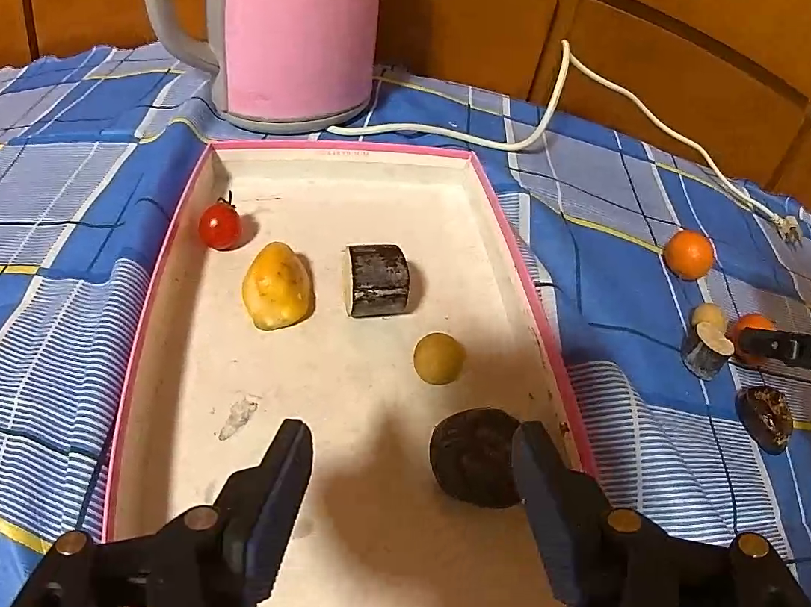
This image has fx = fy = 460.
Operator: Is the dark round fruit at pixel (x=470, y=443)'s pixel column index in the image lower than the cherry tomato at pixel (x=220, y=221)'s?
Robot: no
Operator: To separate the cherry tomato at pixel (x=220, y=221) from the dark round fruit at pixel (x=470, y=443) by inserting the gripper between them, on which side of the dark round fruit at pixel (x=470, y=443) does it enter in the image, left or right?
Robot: left
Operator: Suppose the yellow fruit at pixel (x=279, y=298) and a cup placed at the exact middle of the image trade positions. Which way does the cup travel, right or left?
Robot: left
